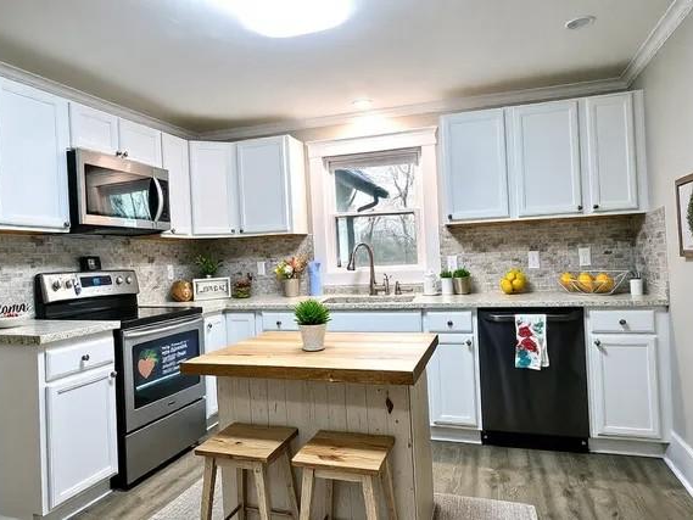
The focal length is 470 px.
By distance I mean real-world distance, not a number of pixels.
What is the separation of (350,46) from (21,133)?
1.77 metres

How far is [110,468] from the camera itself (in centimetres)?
244

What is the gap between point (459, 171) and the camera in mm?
3296

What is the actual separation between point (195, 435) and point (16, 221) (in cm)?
170

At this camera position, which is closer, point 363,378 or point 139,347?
point 363,378

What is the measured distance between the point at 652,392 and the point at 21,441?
329cm

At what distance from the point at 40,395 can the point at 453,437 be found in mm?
2406

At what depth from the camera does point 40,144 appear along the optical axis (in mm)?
2444

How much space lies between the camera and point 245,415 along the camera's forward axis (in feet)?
6.26

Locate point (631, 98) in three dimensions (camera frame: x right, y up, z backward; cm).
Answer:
(179, 102, -297)

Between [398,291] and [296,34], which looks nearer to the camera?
[296,34]

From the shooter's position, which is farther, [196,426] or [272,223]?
[272,223]

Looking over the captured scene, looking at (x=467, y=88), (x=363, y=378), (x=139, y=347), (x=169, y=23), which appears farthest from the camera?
(x=467, y=88)

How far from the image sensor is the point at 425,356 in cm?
175

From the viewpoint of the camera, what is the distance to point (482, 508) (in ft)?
7.39

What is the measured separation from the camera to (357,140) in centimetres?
378

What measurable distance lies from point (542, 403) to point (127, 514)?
237 cm

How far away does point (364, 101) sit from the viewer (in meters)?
3.48

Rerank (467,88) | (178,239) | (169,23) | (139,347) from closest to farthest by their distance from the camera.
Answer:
(169,23)
(139,347)
(467,88)
(178,239)

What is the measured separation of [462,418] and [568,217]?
1.50 metres

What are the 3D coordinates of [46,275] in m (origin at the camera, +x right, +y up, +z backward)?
(-1.75, -0.09, -2.69)

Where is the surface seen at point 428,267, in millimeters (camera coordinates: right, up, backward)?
(642, -58, -3693)

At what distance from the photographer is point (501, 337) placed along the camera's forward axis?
9.57ft
